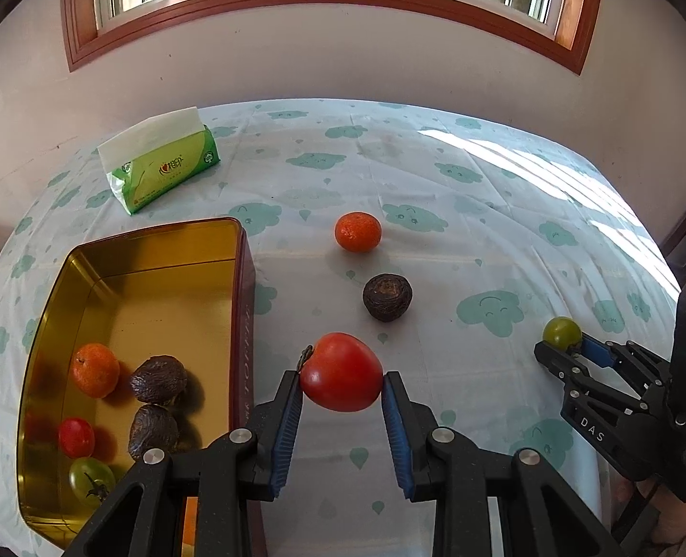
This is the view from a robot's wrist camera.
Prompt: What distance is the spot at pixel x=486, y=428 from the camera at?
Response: 0.166 meters

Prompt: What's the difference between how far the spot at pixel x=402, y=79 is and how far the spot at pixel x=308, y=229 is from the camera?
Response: 0.381 meters

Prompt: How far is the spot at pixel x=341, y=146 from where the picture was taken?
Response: 0.372 meters

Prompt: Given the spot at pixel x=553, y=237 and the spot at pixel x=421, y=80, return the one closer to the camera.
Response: the spot at pixel x=553, y=237

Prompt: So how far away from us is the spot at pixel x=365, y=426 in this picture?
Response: 0.166 meters

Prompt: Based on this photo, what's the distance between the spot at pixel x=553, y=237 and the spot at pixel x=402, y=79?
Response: 0.601 meters

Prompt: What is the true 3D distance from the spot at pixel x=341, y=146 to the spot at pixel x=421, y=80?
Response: 0.500 meters

